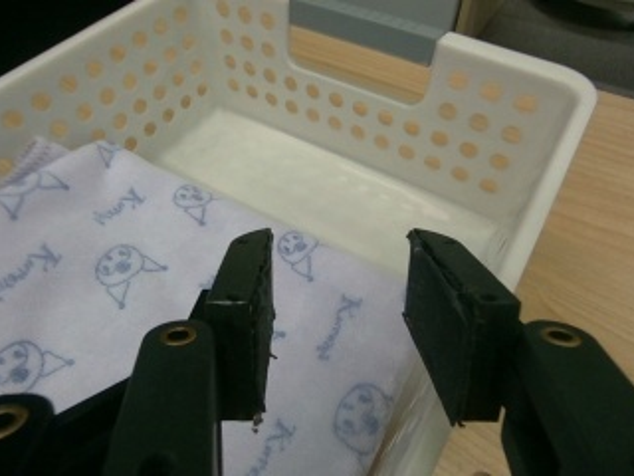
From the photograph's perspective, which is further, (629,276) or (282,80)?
(282,80)

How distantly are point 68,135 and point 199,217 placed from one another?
79mm

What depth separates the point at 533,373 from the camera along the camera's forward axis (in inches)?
2.54

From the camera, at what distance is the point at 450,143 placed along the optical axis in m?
0.207

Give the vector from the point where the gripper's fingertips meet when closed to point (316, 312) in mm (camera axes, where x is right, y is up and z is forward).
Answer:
(-6, -20, 52)

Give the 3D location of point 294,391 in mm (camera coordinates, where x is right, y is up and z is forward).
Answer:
(-8, -53, 148)

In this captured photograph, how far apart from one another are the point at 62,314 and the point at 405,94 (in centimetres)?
24.0

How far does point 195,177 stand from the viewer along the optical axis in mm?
248

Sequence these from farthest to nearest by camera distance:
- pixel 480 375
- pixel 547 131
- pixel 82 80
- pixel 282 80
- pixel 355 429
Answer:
1. pixel 282 80
2. pixel 82 80
3. pixel 547 131
4. pixel 355 429
5. pixel 480 375

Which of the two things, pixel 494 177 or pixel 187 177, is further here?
pixel 187 177

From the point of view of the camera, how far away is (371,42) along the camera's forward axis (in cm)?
19.8

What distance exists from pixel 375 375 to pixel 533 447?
0.079 meters

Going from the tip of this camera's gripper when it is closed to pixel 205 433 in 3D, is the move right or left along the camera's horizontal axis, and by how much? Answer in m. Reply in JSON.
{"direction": "left", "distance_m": 0.019}

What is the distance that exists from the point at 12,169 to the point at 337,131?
16.2 cm

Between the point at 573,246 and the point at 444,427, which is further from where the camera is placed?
the point at 573,246

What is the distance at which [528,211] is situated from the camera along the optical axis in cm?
12.8

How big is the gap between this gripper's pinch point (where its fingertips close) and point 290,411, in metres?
0.060

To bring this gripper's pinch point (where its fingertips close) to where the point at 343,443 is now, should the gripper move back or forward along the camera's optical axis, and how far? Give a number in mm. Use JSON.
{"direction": "forward", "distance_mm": 18}

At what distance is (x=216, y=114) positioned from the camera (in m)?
0.281

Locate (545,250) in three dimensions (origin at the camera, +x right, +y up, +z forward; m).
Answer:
(0.113, -0.006, 0.216)

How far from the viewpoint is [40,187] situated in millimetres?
179

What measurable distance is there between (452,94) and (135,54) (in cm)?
15.8

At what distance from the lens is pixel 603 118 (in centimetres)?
27.4

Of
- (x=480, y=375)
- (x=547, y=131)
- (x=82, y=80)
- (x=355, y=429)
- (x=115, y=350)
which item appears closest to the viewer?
(x=480, y=375)

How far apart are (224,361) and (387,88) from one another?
26.2cm

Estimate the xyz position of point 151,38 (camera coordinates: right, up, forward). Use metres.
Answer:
(-0.087, 0.104, 0.222)

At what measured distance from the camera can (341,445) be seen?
0.427 feet
